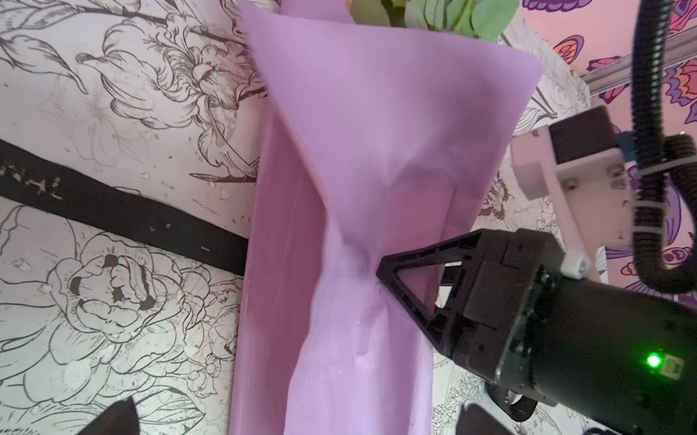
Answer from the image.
Work out how far the surface at <471, 432> is from the camera's viewpoint.
3.6 inches.
Work out how far the surface at <571, 32> is from the camera's viewpoint.
26.4 inches.
Work out how far the black ribbon at <47, 187> is from the camera's viewpoint.
5.7 inches.
Work out how far the surface at <449, 434> is from the camera's viewpoint.
12.3 inches.
Work out how far the surface at <685, 120> is from the camera's viewpoint.
26.7 inches.
Work out how far the surface at <464, 330> is from the camera's viewpoint.
6.7 inches.
Where along the depth axis is the surface at <261, 194>, counting from the camera?
8.6 inches.
